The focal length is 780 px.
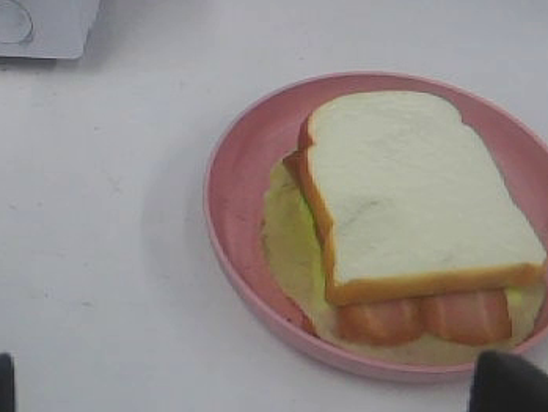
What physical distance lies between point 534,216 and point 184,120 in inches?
8.63

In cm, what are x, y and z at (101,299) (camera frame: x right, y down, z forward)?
(-9.1, 4.9, 41.2)

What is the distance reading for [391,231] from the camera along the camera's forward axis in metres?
0.388

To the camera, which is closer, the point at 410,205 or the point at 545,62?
the point at 410,205

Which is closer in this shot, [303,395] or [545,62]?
[303,395]

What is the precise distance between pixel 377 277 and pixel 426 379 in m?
0.055

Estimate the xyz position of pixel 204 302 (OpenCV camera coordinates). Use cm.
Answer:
(-3.7, 5.1, 41.4)

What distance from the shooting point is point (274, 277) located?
1.346 feet

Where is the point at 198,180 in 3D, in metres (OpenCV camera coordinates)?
(-0.046, -0.016, 0.470)

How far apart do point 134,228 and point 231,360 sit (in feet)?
0.329

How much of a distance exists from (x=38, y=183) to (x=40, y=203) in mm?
16

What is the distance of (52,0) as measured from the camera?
18.61 inches

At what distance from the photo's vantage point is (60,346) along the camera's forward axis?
1.288 ft

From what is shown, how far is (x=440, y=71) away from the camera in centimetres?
54.8

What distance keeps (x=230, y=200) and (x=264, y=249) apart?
0.128ft

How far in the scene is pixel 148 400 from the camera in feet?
1.236

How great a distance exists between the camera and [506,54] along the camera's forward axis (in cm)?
56.4

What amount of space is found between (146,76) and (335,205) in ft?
0.641

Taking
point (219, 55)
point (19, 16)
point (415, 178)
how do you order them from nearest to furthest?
1. point (415, 178)
2. point (19, 16)
3. point (219, 55)

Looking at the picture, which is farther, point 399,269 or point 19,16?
point 19,16

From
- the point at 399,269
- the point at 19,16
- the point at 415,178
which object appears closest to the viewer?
the point at 399,269

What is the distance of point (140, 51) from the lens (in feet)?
1.780

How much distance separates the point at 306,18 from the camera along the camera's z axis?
0.578 meters
